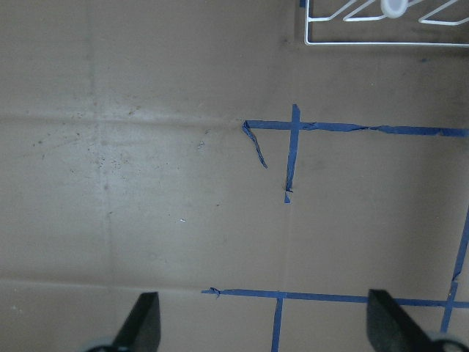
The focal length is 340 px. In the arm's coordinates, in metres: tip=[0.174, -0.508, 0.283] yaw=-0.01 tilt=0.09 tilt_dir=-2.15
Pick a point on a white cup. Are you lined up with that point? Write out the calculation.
White cup: pixel (391, 12)
Where the gripper would land: (256, 178)
Gap right in the picture ≈ 0.095 m
Gap up in the picture ≈ 0.151 m
Picture right, in the arm's axes = (cos(yaw), sin(yaw)) = (cos(-0.01), sin(-0.01)) = (1.000, -0.010)
Picture up, in the arm's axes = (-sin(yaw), cos(yaw)) = (0.010, 1.000)
Move = gap right × picture right + gap up × picture up = 0.095 × (1.000, -0.010) + 0.151 × (0.010, 1.000) = (0.097, 0.150) m
Target = tip + move = (0.174, -0.508) + (0.097, 0.150) = (0.271, -0.358) m
Distance to move = √(0.097² + 0.150²) = 0.179 m
Lined up (within 0.02 m)? 0.179 ≥ 0.02, so no
